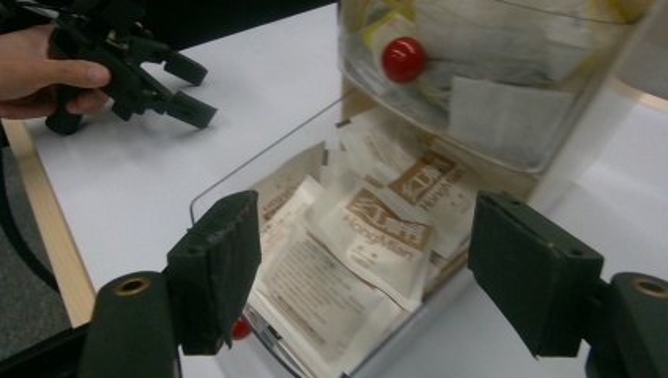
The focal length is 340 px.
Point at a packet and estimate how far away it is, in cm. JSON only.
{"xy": [377, 238], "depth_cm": 16.4}
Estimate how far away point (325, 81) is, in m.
0.386
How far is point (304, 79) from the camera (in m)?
0.389
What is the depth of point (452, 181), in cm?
19.0
